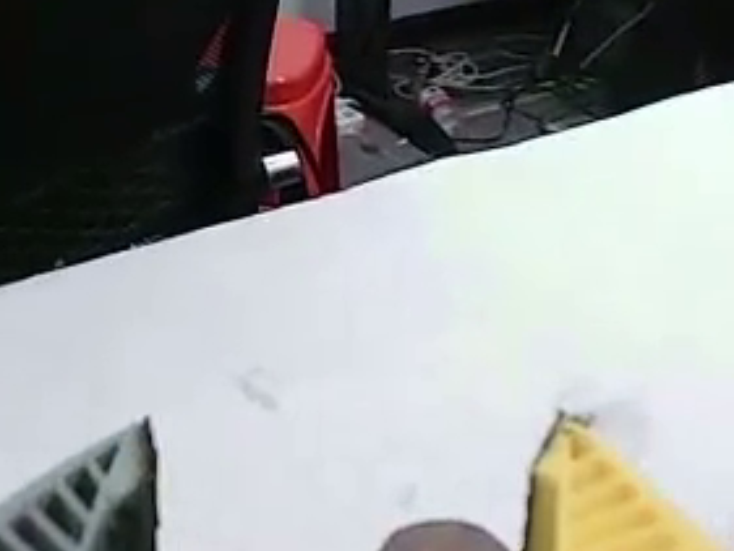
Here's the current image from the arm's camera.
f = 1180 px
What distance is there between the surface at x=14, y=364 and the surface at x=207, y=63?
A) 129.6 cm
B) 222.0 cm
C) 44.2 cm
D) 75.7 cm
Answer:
C
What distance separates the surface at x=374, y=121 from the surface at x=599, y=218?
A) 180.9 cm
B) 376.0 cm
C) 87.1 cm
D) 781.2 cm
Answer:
A
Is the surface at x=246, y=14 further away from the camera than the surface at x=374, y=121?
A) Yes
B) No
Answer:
B
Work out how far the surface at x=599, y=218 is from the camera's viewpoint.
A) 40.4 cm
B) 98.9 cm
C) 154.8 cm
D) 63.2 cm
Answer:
D
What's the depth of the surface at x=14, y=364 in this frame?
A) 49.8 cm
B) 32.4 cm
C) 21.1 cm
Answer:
A
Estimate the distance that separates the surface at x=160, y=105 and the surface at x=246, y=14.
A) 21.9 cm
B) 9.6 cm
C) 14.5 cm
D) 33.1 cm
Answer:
B
